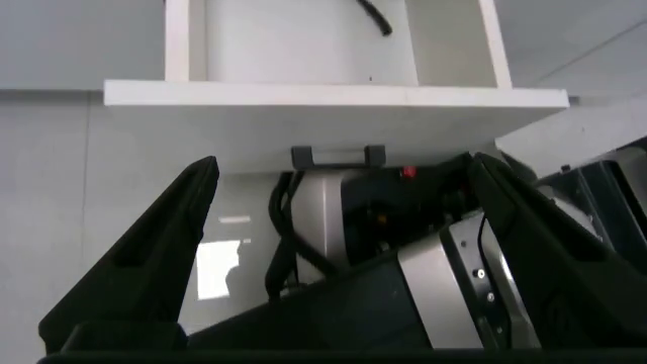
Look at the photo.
Given 400 millimetres, is the surface at 631,92 nearer the camera than that?
No
Is the surface at 459,257 less than 500 millimetres from the camera?
Yes
At what distance from the camera does the surface at 560,159 appear? Answer in mm.
Around 838 millimetres.
Which is nearer to the camera, would you say: the surface at 439,278 or the surface at 274,78?
The surface at 439,278 is nearer.
Relative to the camera, is the surface at 224,189 nearer than the surface at 363,18?
No
